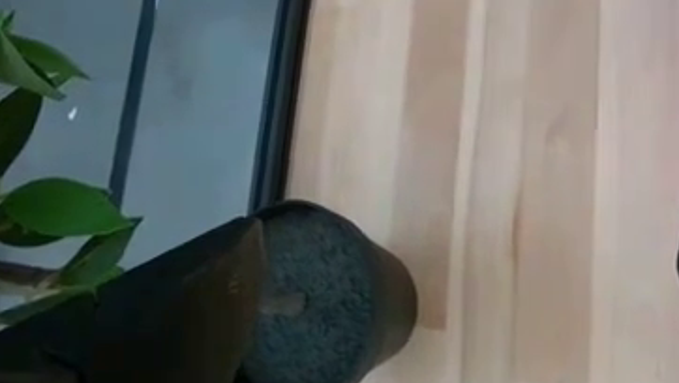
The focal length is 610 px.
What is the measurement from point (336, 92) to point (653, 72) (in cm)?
23.6

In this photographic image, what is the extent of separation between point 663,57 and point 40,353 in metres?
0.389

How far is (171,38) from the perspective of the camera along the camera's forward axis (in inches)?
75.03

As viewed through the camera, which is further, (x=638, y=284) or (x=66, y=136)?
(x=66, y=136)

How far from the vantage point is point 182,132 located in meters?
1.800

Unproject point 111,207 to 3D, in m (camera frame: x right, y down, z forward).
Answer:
(-0.069, 0.004, 0.194)

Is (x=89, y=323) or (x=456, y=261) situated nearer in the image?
(x=89, y=323)

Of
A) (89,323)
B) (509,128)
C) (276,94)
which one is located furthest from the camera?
(276,94)

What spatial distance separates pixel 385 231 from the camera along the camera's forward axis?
0.440 meters

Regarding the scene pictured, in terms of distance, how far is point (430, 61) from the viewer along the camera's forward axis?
44.6cm

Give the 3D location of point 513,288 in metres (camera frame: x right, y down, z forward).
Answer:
(0.112, 0.062, 0.385)

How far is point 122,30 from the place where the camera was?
2.036 metres

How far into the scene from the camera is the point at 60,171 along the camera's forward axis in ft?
6.699

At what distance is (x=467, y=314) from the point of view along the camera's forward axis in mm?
398

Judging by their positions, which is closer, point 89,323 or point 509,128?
point 89,323

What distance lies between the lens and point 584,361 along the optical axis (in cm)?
35.6

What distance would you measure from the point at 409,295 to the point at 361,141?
128mm

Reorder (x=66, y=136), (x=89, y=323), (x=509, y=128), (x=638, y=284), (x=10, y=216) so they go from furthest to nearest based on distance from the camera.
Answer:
(x=66, y=136) > (x=509, y=128) > (x=638, y=284) > (x=10, y=216) > (x=89, y=323)

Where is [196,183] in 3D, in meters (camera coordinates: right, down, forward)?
(-0.392, -0.027, 1.736)

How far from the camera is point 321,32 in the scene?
50.6 centimetres

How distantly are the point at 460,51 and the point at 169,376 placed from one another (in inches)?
15.38

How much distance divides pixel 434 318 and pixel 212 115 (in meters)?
1.441

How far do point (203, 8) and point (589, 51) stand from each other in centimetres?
165.3
